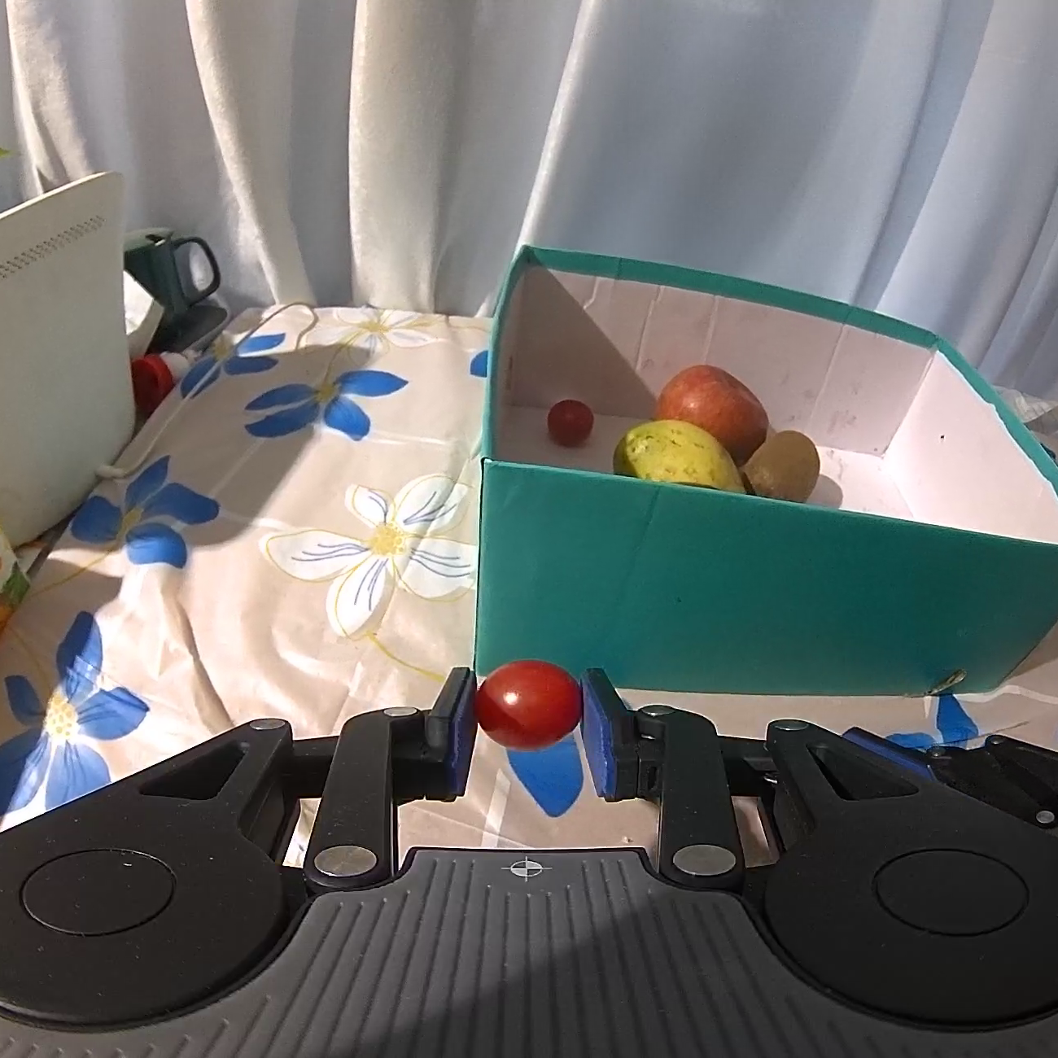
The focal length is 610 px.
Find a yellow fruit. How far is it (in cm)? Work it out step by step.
Position in the image: (665, 449)
Edge pixels: (618, 444), (731, 459)
Span in pixels = sqrt((731 - 618)**2 + (459 - 444)**2) = 114 px
Real span ~ 5.5 cm
Depth = focal length * real span / span in pixels = 610 * 5.5 / 114 = 29.4 cm
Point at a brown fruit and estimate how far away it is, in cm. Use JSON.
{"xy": [701, 395], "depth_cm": 31.5}
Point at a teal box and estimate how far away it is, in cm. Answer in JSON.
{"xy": [940, 541], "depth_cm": 17.2}
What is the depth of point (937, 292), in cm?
44.4
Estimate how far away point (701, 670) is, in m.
0.232
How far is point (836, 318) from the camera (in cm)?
32.4
